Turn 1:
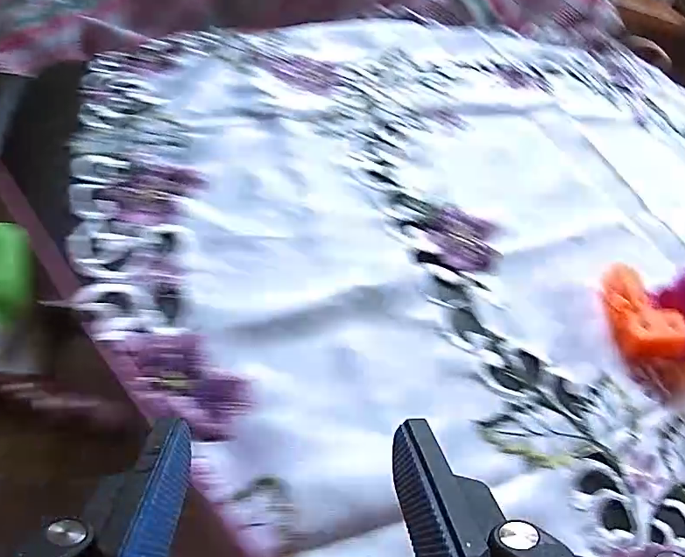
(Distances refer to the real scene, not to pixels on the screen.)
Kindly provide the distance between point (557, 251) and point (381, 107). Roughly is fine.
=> About 19cm.
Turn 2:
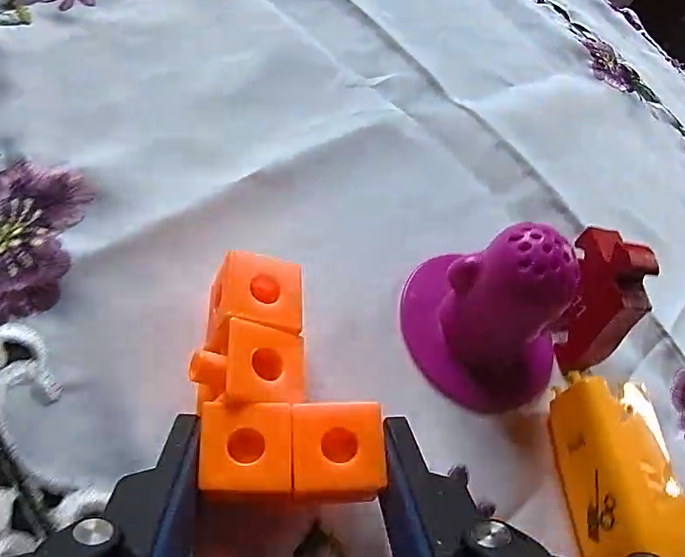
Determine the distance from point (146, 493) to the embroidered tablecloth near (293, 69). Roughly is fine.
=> About 19cm.
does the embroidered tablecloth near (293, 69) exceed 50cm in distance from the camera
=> No.
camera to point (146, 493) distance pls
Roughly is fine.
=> About 9cm.
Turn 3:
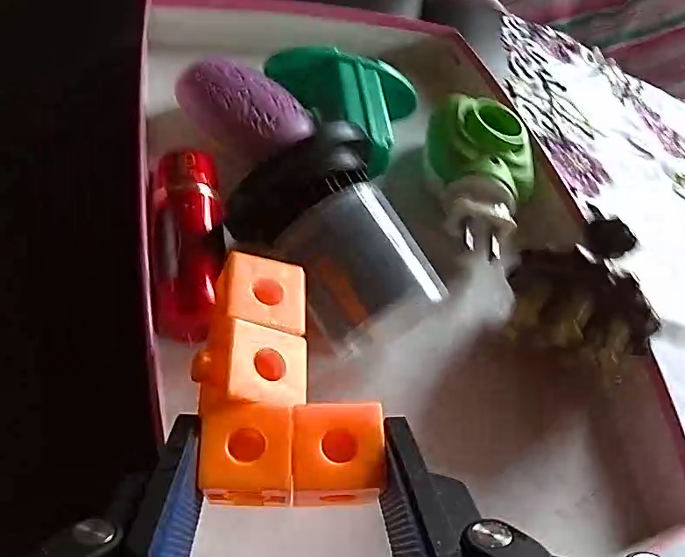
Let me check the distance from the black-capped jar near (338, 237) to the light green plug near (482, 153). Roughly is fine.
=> About 10cm.
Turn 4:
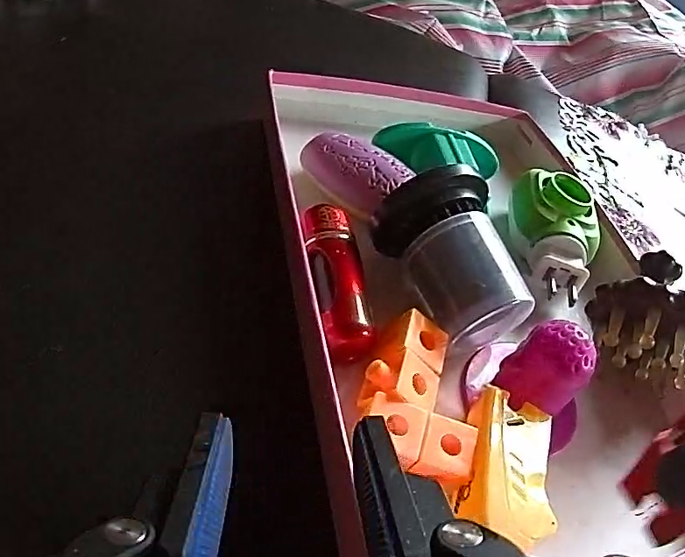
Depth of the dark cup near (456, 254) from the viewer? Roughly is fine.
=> About 21cm.
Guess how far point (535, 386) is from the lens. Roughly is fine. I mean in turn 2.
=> About 17cm.
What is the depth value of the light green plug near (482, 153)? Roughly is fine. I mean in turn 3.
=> About 23cm.
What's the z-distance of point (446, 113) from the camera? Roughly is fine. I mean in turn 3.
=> About 24cm.
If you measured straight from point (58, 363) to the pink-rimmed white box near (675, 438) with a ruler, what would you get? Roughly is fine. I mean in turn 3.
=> About 23cm.
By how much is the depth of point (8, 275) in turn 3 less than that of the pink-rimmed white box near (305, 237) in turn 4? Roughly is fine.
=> 6cm.
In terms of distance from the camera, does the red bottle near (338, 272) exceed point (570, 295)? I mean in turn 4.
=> No.
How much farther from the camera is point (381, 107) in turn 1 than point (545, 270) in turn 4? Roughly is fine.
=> 17cm.
